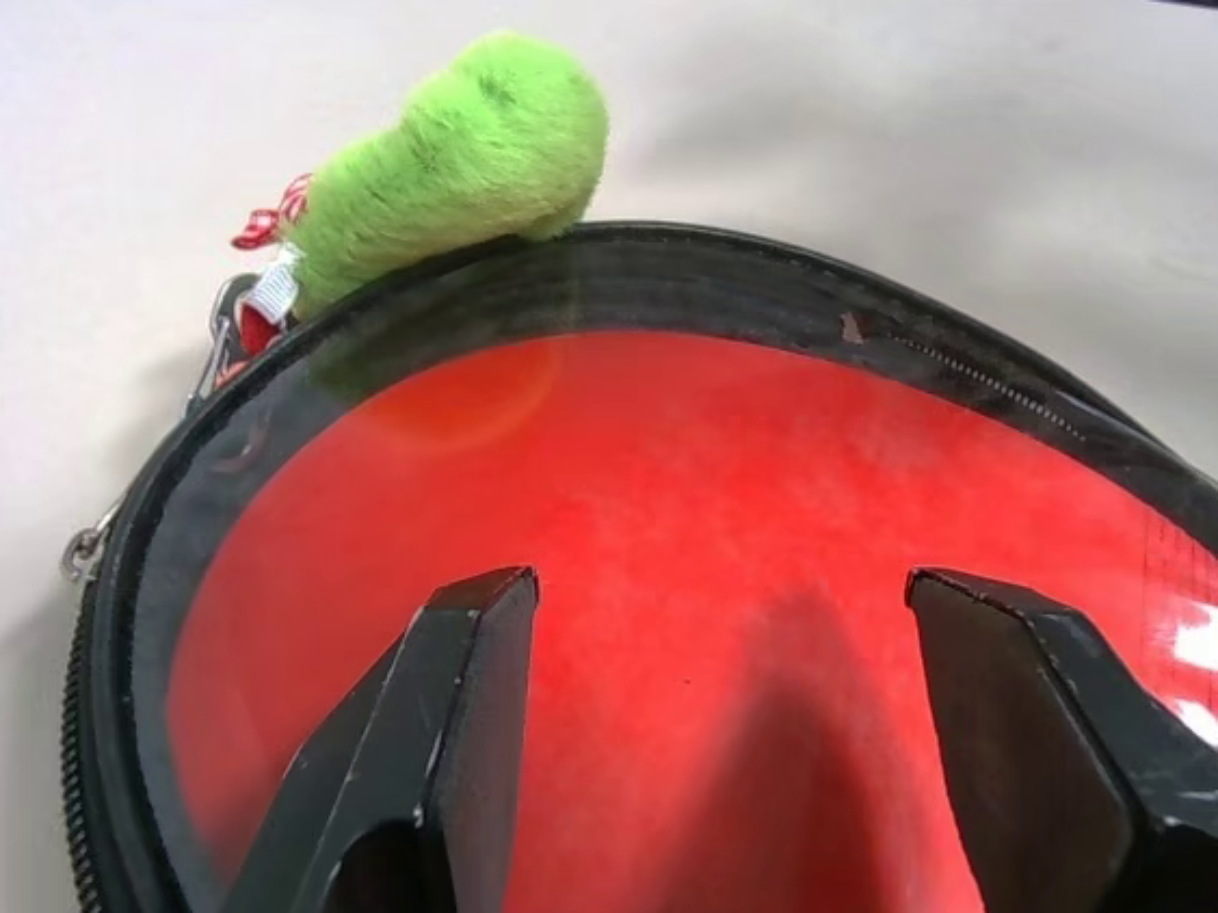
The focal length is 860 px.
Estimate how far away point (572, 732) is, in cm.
11.0
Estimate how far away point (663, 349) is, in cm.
16.4
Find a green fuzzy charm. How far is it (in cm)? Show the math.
Pixel: (494, 150)
Edges: (305, 206), (603, 108)
Size in pixels = sqrt((603 - 305)^2 + (206 - 108)^2) = 314 px
True size ≈ 5.7 cm
Distance from the camera = focal length * true size / size in pixels = 860 * 5.7 / 314 = 15.6 cm
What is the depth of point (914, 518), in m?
0.147
